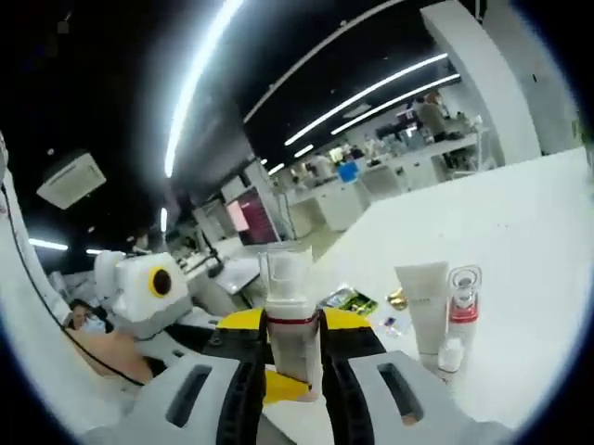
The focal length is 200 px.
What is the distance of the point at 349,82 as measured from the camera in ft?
10.35

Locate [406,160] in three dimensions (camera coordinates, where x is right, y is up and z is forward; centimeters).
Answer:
(145.7, 80.7, 214.6)

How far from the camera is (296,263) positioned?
9.9 centimetres

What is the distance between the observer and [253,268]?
664 mm

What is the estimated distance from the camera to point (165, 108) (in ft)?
5.26

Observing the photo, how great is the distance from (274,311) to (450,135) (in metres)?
3.30

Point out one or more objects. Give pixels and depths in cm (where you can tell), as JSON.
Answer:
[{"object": "small red-banded bottle", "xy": [461, 306]}, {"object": "small white dropper bottle", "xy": [450, 354]}, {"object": "white tube", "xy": [425, 301], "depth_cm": 17.0}]

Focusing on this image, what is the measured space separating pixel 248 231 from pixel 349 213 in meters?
2.20

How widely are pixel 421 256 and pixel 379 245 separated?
0.656ft

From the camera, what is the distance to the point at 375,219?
90.6 centimetres

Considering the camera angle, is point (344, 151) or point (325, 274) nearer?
point (325, 274)

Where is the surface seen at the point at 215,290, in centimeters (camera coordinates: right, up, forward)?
(-71.9, -62.1, 164.2)

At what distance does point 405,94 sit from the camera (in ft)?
10.91

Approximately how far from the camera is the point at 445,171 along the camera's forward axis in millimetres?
1833

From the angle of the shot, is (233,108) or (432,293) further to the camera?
(233,108)

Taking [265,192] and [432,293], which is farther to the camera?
[265,192]

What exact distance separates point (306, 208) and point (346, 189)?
112.1 cm

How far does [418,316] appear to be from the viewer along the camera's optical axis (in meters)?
0.18
